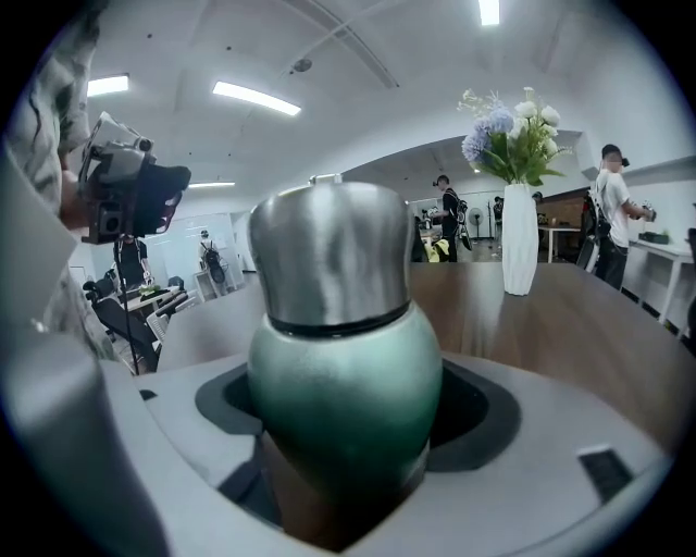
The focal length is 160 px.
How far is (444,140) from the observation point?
5.968 ft

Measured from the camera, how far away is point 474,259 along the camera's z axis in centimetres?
322.7

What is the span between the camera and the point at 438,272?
472 mm

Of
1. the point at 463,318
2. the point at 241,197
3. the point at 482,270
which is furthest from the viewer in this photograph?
the point at 241,197

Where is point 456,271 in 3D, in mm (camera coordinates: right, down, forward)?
(321, -11, 452)

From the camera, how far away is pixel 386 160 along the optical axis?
8.311 feet

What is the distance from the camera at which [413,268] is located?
22.80 inches

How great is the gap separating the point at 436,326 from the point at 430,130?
2.94 m

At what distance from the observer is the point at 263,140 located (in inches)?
118.63

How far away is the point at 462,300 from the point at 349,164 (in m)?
3.29

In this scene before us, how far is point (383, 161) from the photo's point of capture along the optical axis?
2.58 m

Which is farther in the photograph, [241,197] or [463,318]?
[241,197]

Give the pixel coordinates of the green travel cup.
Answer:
[343,397]

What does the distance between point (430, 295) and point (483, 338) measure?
16.6 centimetres

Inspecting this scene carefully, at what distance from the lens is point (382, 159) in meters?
2.47

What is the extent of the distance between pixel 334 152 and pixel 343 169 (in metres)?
0.42

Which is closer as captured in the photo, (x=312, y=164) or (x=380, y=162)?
(x=380, y=162)

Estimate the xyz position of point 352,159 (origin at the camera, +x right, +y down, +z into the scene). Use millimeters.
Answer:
(34, -2162, 2699)
